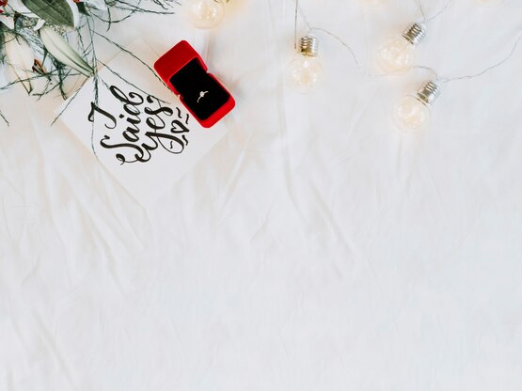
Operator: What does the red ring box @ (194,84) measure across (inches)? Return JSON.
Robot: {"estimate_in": 1.7}
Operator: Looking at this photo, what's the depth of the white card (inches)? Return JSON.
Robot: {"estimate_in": 41.1}
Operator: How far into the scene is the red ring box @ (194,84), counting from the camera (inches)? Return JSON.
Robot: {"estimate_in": 39.9}
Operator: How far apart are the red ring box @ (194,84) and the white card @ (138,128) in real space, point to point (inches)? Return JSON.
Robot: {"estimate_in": 3.6}
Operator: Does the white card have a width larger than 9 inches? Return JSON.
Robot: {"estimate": false}
